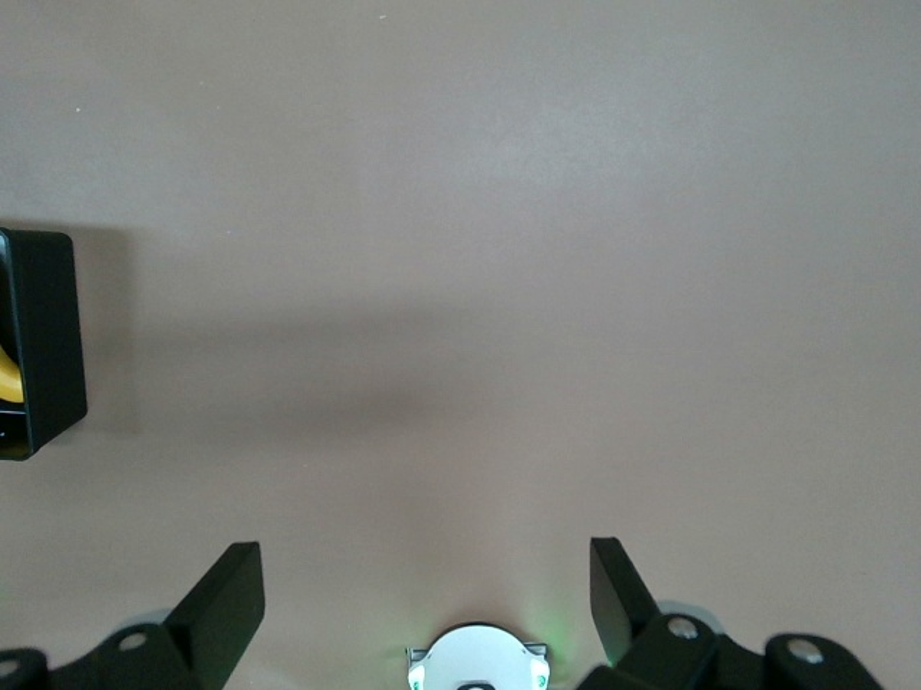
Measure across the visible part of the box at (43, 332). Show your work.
Actual span ≈ 22.5 cm
Edges: (43, 232), (43, 446)
Span in pixels = 446 - 232 = 214 px
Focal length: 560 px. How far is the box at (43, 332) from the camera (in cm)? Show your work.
Depth = focal length × actual span / span in pixels = 560 × 22.5 / 214 = 58.9 cm
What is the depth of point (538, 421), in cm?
66.7
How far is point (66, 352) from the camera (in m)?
0.611
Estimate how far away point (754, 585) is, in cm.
71.5
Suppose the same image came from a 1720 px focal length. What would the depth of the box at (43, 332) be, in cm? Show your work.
Depth = focal length × actual span / span in pixels = 1720 × 22.5 / 214 = 180.8 cm
